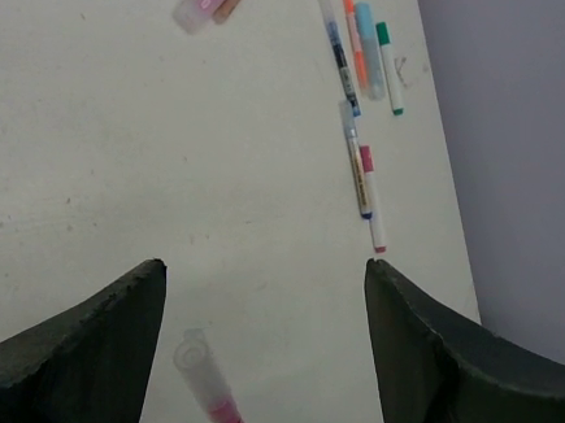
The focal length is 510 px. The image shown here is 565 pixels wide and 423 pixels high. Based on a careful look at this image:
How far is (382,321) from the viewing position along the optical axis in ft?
0.412

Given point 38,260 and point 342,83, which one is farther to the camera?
point 342,83

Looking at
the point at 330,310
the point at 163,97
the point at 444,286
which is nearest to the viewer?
the point at 163,97

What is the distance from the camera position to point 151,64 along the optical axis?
40.3 centimetres

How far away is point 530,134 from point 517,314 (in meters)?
0.264

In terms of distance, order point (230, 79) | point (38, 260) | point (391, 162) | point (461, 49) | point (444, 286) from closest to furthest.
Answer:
point (38, 260) < point (230, 79) < point (391, 162) < point (444, 286) < point (461, 49)

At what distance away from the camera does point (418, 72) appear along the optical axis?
0.703 m

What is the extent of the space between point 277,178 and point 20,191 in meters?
0.227

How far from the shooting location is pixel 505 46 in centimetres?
70.6

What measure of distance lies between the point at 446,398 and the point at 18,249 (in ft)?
1.004

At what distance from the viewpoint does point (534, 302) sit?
719mm

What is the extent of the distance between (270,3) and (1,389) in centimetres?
50.1

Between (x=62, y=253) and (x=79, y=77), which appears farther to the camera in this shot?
(x=79, y=77)

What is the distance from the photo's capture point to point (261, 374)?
440mm

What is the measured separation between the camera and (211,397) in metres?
0.178

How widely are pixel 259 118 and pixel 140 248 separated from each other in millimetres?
172

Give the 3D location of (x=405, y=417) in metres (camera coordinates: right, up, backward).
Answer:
(0.025, -0.042, -0.104)

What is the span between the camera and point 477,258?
770 millimetres

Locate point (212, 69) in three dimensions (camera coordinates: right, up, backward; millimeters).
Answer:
(-62, 126, -445)

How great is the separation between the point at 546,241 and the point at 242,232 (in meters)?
0.479

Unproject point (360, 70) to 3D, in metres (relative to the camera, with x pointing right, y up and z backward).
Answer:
(0.094, 0.170, -0.600)

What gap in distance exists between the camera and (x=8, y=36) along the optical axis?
0.330 metres
